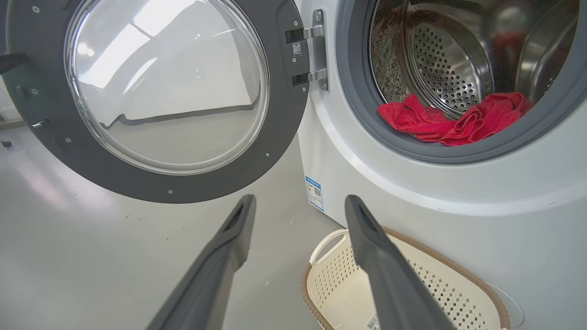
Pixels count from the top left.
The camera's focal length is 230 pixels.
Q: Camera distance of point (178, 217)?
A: 33.0 inches
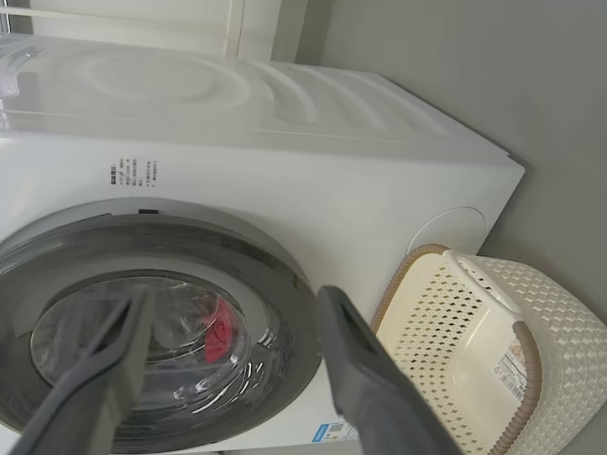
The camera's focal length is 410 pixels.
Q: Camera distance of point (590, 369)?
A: 16.7 inches
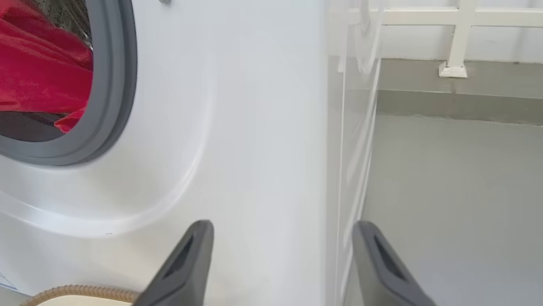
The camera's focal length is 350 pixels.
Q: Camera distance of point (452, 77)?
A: 41.6 inches
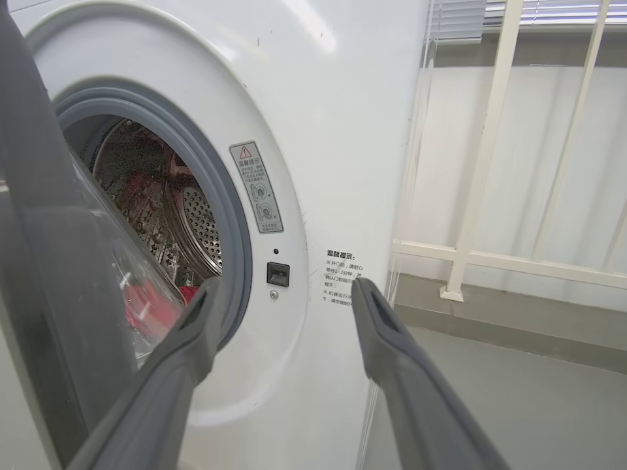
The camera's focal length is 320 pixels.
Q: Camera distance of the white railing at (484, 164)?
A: 42.1 inches
